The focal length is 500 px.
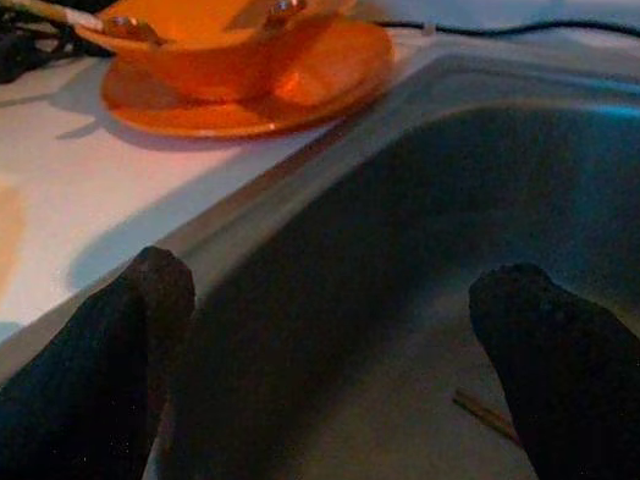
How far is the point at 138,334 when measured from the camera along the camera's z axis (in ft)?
0.248

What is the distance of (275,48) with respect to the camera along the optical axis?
287 millimetres

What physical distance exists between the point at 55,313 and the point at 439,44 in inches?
13.95

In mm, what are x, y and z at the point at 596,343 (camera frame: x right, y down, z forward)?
(40, 15, 70)

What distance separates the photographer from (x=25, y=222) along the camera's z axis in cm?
24.4

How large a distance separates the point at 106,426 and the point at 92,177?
0.796 feet

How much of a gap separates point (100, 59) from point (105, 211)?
0.284 m

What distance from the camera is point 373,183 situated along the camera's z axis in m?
0.286

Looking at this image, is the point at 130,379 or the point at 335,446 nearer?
the point at 130,379

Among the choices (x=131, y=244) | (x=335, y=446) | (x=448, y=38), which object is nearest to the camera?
(x=131, y=244)

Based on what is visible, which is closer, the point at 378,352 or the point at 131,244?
the point at 131,244

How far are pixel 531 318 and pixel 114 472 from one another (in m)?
0.069

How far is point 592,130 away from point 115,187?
0.297 meters

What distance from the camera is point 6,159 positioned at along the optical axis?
0.305m

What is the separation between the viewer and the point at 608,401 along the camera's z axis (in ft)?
0.215

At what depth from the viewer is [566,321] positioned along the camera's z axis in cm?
7.5

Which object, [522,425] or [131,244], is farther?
[131,244]

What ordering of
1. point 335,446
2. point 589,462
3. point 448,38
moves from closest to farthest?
point 589,462
point 335,446
point 448,38

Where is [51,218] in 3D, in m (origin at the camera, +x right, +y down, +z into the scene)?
(-0.140, -0.012, 0.246)

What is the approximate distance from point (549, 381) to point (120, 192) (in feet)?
0.783

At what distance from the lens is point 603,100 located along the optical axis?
1.029 feet

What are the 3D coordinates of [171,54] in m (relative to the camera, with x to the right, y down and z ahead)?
(-0.087, -0.109, 0.280)

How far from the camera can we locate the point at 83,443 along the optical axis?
60 millimetres
